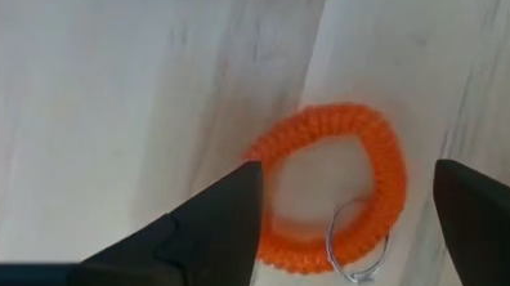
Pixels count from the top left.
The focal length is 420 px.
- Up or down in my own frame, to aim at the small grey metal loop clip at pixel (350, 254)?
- down
